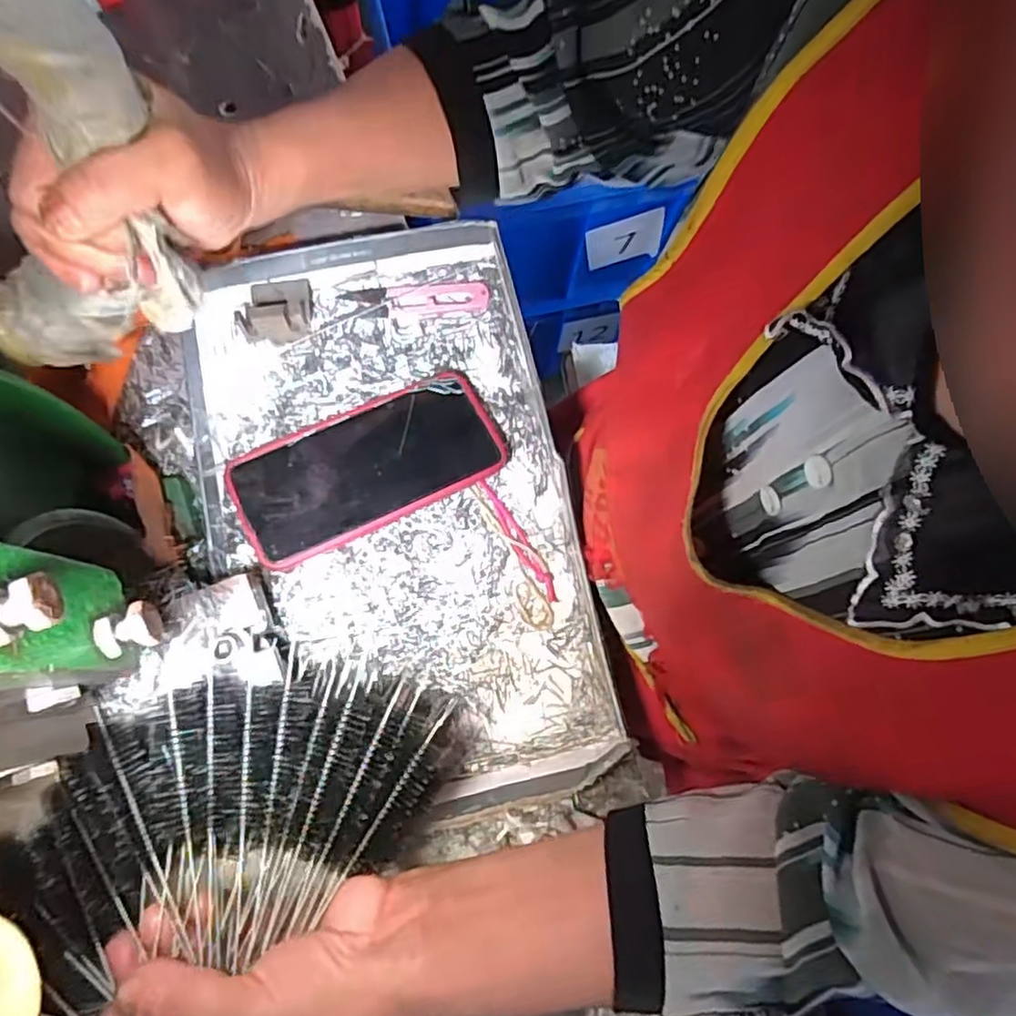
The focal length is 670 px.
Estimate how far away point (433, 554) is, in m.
0.396
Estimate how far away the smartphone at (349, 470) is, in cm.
41.3
